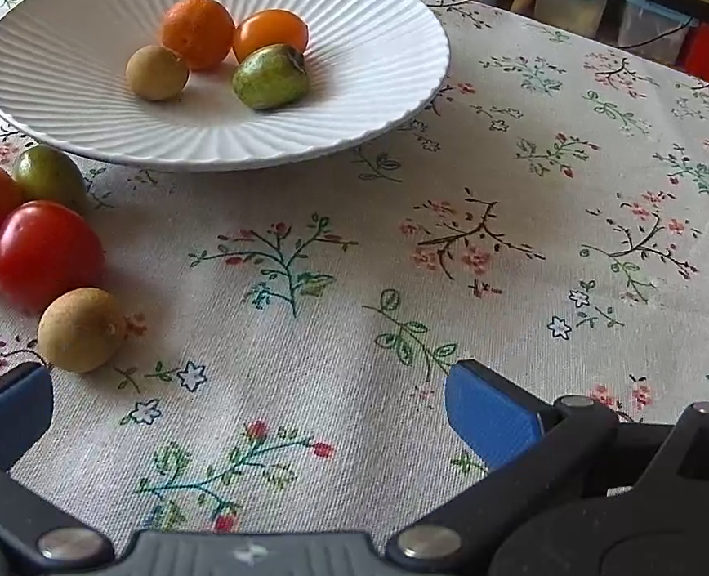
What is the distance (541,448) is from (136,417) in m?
0.124

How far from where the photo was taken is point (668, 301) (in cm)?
22.7

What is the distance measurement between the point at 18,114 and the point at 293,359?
0.132 m

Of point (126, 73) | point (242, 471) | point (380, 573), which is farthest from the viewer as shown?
point (126, 73)

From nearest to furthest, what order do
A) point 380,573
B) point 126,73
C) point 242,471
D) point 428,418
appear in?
1. point 380,573
2. point 242,471
3. point 428,418
4. point 126,73

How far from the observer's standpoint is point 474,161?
26.9 centimetres

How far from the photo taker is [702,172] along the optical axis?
0.294 metres

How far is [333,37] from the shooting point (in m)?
0.288

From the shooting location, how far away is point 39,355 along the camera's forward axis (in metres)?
0.175

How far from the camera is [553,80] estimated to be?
1.105 ft

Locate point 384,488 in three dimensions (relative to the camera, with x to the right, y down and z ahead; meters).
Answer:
(0.010, 0.056, 0.163)

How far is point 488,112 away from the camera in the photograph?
0.985 ft

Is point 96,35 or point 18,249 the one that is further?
point 96,35

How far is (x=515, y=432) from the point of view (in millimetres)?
102

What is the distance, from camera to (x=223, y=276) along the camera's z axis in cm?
20.4

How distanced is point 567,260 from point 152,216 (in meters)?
0.163

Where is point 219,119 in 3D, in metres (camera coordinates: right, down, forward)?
(-0.059, -0.074, 0.256)

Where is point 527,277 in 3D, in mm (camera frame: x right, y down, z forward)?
(66, -3, 226)

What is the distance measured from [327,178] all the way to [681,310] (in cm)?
15.8

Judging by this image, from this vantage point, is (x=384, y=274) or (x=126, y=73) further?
(x=126, y=73)

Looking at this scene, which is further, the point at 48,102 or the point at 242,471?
the point at 48,102

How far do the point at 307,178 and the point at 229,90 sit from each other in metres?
0.069

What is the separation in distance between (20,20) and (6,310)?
6.15 inches
